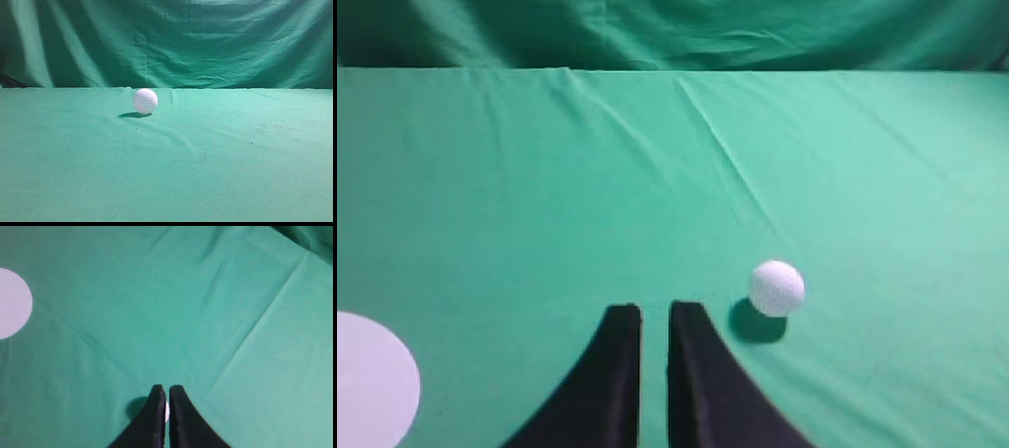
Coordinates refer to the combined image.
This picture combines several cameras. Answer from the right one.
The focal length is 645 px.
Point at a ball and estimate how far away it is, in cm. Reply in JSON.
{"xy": [776, 288], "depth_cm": 45.2}
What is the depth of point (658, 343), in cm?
43.8
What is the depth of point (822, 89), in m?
0.806
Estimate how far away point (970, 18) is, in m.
0.904
